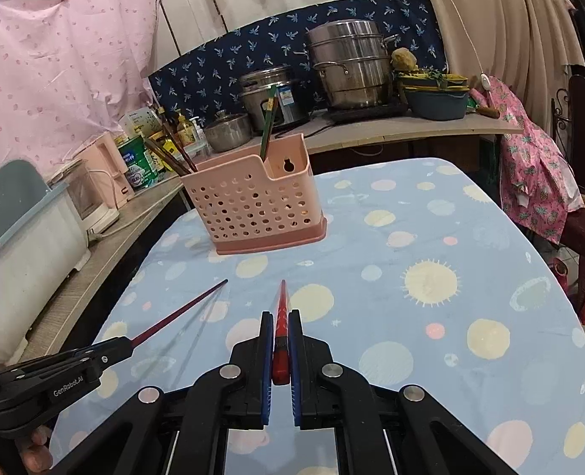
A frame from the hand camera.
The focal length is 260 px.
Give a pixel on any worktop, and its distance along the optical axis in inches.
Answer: column 427, row 318, 8.8 in
